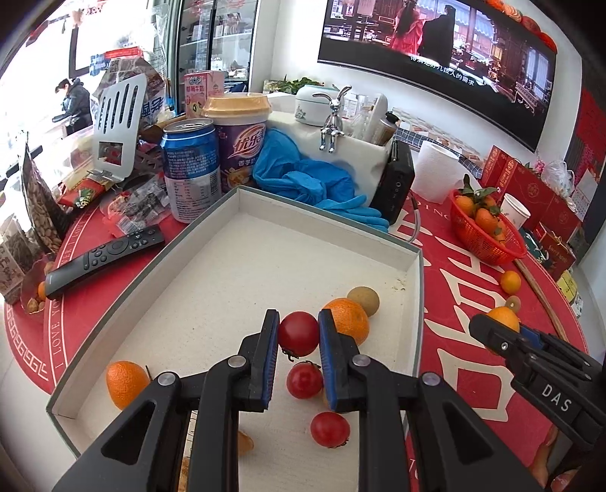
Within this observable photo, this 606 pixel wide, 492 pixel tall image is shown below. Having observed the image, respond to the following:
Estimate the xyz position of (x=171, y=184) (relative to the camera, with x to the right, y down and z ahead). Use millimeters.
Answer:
(-130, -77, 207)

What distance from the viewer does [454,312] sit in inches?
8.02

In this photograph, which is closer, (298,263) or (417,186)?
(298,263)

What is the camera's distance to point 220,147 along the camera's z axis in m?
0.230

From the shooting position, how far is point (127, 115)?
180 millimetres

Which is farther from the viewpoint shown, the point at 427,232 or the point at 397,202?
the point at 427,232

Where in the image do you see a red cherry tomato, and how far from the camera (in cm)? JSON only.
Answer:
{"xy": [299, 333], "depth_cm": 10.7}

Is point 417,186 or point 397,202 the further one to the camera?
point 417,186

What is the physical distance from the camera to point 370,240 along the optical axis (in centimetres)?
22.2

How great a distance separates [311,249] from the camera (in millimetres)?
234

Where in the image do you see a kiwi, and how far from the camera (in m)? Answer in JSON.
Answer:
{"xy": [363, 299], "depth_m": 0.172}

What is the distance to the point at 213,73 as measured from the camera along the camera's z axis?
0.202 metres

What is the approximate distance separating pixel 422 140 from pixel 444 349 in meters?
1.471

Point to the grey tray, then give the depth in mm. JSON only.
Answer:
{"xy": [418, 302], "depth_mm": 164}

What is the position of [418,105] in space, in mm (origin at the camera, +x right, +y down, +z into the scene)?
(903, -1137, 1283)

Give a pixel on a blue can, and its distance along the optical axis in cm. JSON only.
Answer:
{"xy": [189, 166], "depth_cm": 19.6}

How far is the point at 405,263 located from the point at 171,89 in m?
2.544

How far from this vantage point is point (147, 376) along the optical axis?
0.116 metres

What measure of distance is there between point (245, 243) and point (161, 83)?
301 millimetres

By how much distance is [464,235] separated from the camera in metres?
0.278

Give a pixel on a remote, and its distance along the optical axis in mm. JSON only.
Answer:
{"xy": [102, 257], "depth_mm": 174}

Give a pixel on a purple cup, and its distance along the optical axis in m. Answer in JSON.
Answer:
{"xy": [242, 140], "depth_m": 0.228}

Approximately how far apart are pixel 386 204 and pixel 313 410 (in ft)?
0.797
